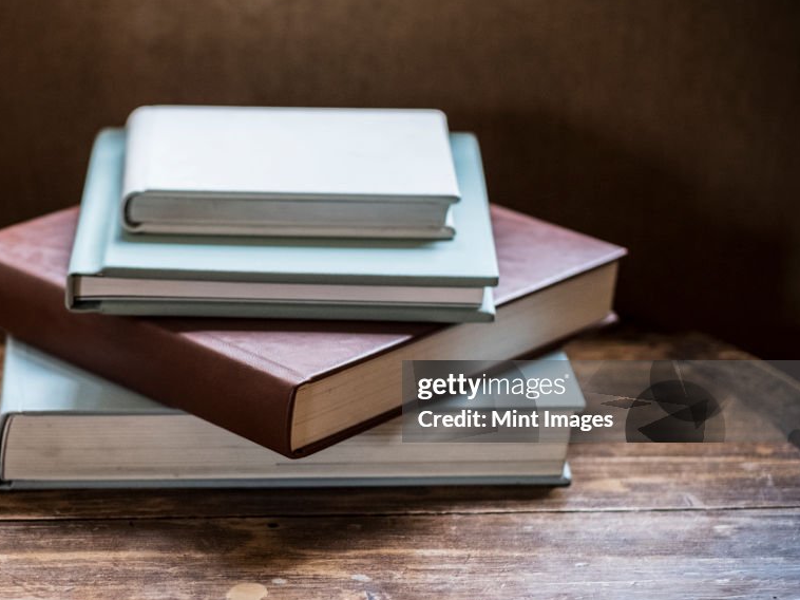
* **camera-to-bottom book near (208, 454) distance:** 70.6cm.
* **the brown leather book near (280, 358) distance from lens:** 66.9cm.
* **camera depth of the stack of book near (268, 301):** 69.8cm.
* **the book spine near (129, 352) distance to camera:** 70.5cm.
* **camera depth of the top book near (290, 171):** 72.9cm.
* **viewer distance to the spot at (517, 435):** 71.2cm.
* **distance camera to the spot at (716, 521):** 69.5cm.
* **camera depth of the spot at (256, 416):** 66.3cm.
